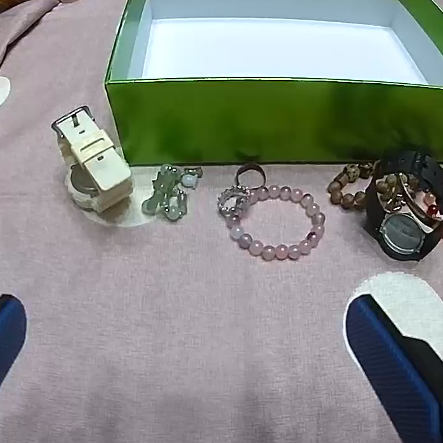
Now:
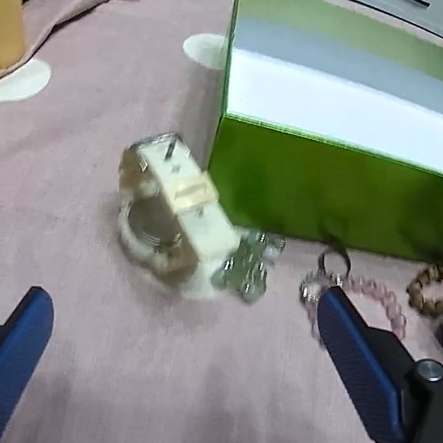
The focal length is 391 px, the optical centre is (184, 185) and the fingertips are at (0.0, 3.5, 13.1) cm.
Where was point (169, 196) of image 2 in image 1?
[77, 153]
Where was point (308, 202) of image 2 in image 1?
[225, 134]
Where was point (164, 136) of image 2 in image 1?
[74, 111]
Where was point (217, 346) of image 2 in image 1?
[149, 261]
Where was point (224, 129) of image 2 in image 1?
[120, 92]
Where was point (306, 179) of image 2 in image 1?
[218, 115]
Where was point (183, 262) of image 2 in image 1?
[104, 199]
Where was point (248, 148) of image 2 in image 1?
[157, 102]
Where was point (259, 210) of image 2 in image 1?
[182, 149]
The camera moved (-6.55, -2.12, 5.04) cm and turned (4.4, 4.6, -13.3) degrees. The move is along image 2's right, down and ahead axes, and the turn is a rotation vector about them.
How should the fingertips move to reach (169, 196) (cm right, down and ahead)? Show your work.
In image 1: (77, 153)
Lens distortion: small
Corrected for the turn = (77, 153) rotated by (-4.4, -4.6, 13.3) degrees = (50, 155)
Disparity in x = 50 - 169 = -119 px
Pixels from centre = 50 - 184 = -134 px
Depth = (focal length * move right - pixels from centre * move ahead) / disparity = (391 * (-6.55) - (-134) * 5.04) / (-119) = (-2561.05 - (-675.36)) / (-119) = -1885.69 / (-119) = 15.8 cm
Right of the camera = (x - centre x) * depth / focal length = (169 - 184) * 15.8 / 391 = -0.6 cm
Down from the camera = (y - centre y) * depth / focal length = (196 - 185) * 15.8 / 391 = 0.4 cm
Offset = (right, down, depth) - fingertips = (-0.6, 0.4, 15.8) - (0.0, 3.5, 13.1) = (-0.6, -3.1, 2.7) cm
Between the fingers? no
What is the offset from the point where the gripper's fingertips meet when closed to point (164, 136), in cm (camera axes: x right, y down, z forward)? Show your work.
In image 1: (74, 111)
Lens distortion: small
Corrected for the turn = (74, 111) rotated by (-4.4, -4.6, 13.3) degrees = (58, 113)
Disparity in x = 58 - 164 = -106 px
Pixels from centre = 58 - 184 = -126 px
Depth = (focal length * move right - pixels from centre * move ahead) / disparity = (391 * (-6.55) - (-126) * 5.04) / (-106) = (-2561.05 - (-635.04)) / (-106) = -1926.01 / (-106) = 18.2 cm
Right of the camera = (x - centre x) * depth / focal length = (164 - 184) * 18.2 / 391 = -0.9 cm
Down from the camera = (y - centre y) * depth / focal length = (136 - 185) * 18.2 / 391 = -2.3 cm
Offset = (right, down, depth) - fingertips = (-0.9, -2.3, 18.2) - (0.0, 3.5, 13.1) = (-0.9, -5.8, 5.1) cm
Between the fingers? no
